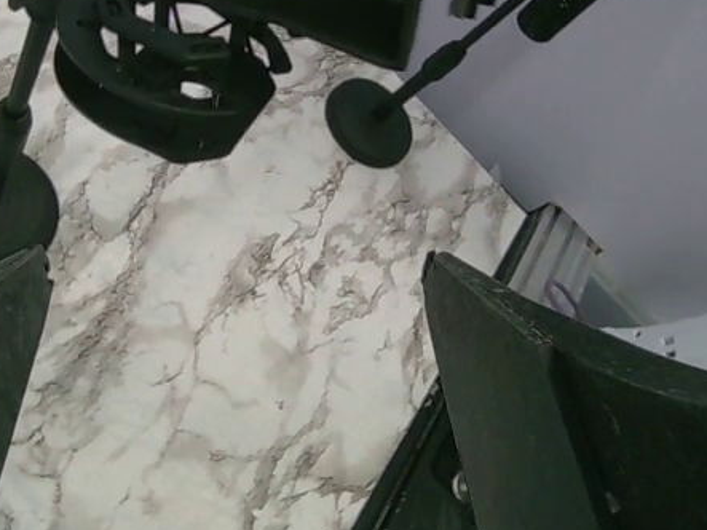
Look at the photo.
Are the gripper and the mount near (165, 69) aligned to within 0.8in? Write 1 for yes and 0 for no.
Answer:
0
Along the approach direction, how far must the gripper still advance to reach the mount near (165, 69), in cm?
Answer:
10.0
